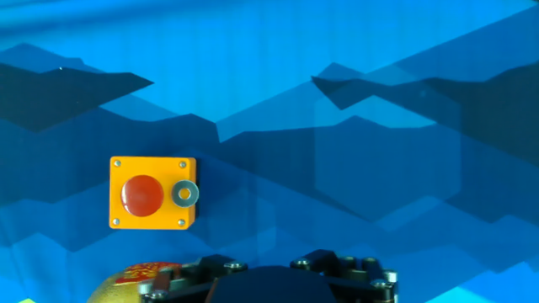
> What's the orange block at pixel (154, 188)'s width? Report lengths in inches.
Looks like 3.5 inches.
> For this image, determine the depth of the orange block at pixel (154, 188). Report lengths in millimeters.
It's about 364 millimeters away.
